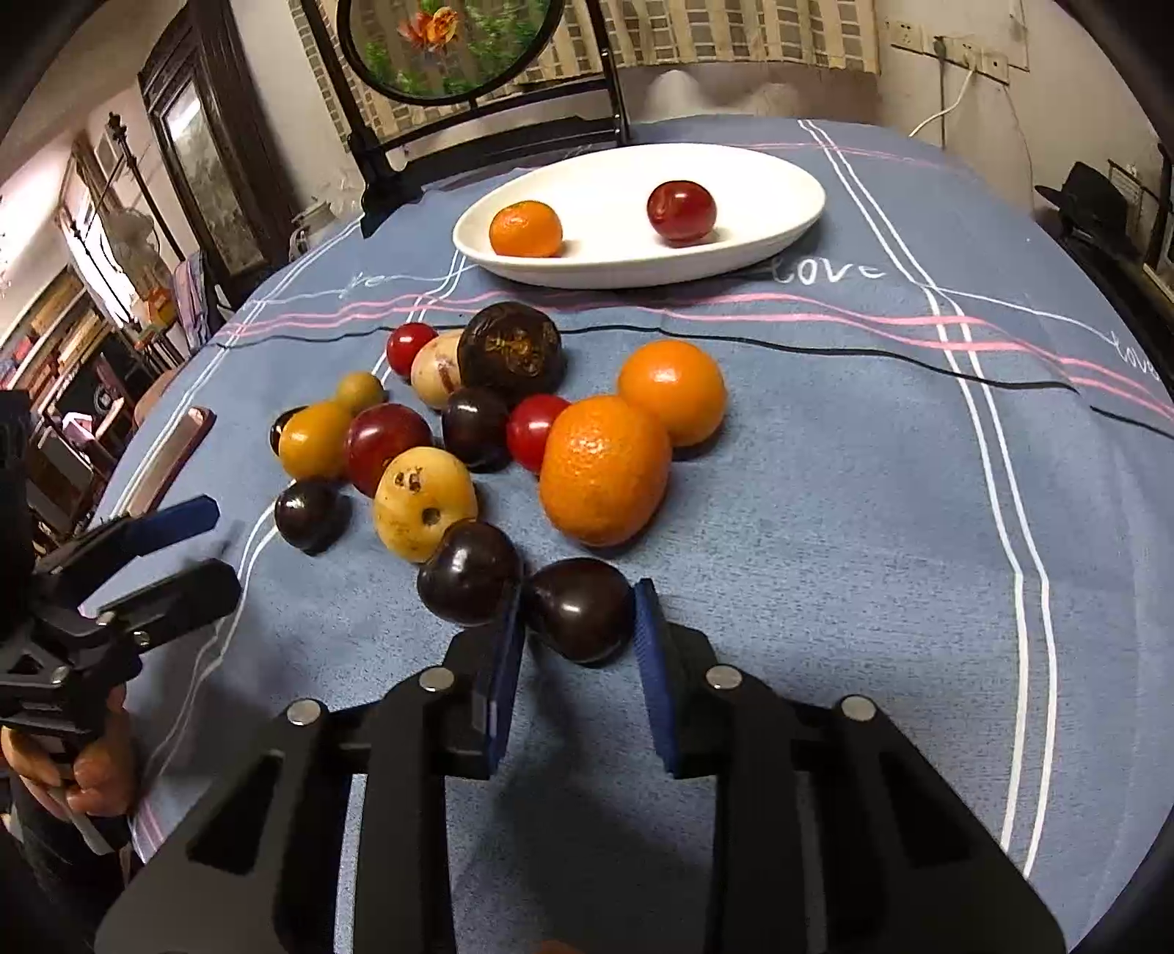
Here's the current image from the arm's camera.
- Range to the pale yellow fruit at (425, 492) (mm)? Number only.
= 135
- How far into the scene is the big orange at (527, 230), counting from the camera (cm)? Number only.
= 23.7
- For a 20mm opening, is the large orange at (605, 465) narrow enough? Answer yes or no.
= No
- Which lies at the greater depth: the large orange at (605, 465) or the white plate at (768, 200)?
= white plate
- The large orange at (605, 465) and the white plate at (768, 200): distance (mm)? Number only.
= 271
